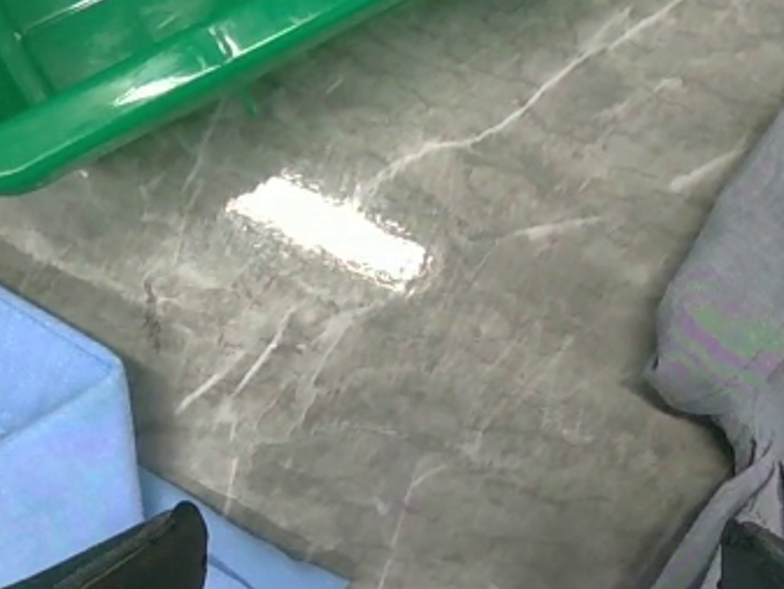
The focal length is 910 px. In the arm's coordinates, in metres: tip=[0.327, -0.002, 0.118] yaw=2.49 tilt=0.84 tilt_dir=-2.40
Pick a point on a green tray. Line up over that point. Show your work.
Green tray: pixel (24, 15)
Spot straight below the gripper: (402, 468)
Gap right in the image: about -0.096 m
Gap up in the image: about 0.114 m
Image right, in the arm's axes = (cos(yaw), sin(yaw)) = (cos(2.49), sin(2.49)) = (-0.795, 0.606)
Image up, in the arm's axes = (-sin(yaw), cos(yaw)) = (-0.606, -0.795)
Move = gap right * image right + gap up * image up = -0.096 * (-0.795, 0.606) + 0.114 * (-0.606, -0.795) = (0.007, -0.149) m
Goal = tip + move = (0.327, -0.002) + (0.007, -0.149) = (0.334, -0.151) m
Distance to move = sqrt(0.007^2 + (-0.149)^2) = 0.149 m
Lined up already (within 0.02 m)? 0.149 >= 0.02, so no
